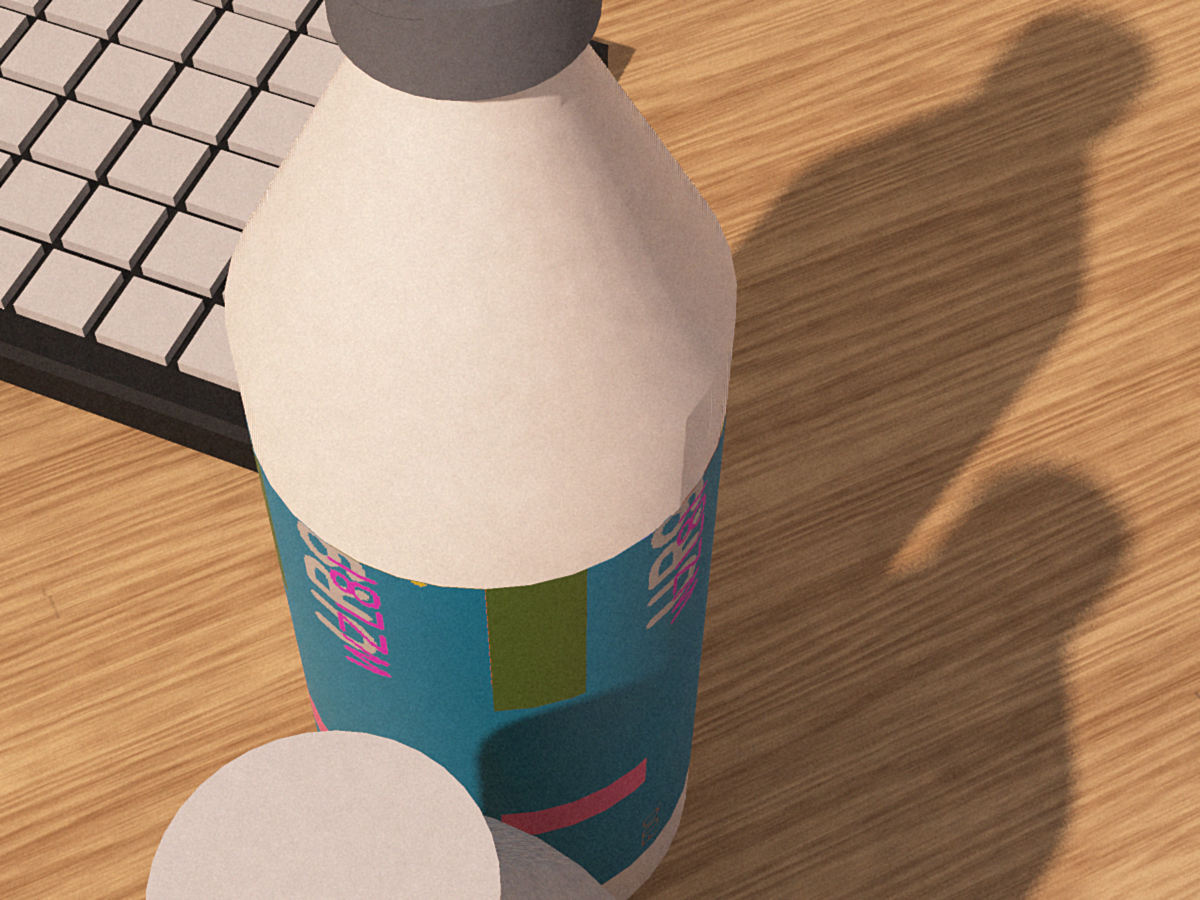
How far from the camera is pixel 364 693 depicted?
301mm

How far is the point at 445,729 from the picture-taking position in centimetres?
30.0

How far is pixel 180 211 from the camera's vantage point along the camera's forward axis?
17.44 inches

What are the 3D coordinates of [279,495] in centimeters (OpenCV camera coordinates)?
(-4.2, 0.6, 27.2)

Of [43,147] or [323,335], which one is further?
[43,147]

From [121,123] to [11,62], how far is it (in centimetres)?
3.2

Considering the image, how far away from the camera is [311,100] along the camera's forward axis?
0.460m

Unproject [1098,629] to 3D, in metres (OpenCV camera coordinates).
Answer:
(0.097, 0.035, 0.404)

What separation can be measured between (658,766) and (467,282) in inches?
4.99

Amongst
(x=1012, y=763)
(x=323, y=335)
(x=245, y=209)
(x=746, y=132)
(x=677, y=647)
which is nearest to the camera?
(x=323, y=335)

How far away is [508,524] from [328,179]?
0.047 m

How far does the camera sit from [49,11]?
47.2cm

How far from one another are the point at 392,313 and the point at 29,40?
0.264 metres

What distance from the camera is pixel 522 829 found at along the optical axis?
0.328 metres

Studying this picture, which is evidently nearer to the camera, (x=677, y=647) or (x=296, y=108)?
(x=677, y=647)

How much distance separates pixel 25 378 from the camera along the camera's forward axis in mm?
427

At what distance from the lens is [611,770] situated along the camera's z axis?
1.054 feet

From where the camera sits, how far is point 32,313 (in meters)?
0.425

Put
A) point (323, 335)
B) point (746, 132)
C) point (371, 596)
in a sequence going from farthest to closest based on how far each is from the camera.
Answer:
point (746, 132) > point (371, 596) > point (323, 335)

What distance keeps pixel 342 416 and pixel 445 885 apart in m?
0.084

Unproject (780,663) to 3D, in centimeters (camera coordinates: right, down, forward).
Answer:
(3.5, 4.1, 39.9)

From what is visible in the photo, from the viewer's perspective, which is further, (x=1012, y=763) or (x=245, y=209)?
(x=245, y=209)

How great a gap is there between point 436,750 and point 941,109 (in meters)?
0.238
